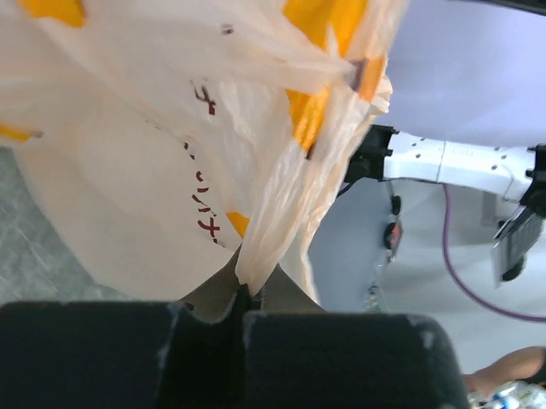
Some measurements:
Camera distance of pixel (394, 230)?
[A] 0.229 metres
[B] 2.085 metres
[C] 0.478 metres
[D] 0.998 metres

D

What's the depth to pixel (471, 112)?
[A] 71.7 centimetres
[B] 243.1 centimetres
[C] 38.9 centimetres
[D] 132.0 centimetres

A

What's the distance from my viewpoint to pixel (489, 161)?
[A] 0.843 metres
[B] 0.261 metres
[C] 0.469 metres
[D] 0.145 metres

C

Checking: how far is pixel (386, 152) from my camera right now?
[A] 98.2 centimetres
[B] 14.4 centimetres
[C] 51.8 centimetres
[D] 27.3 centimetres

C

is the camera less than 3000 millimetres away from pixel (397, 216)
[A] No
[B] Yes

B

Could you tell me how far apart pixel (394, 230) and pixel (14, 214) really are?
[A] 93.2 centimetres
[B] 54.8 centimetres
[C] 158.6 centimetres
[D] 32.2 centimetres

A

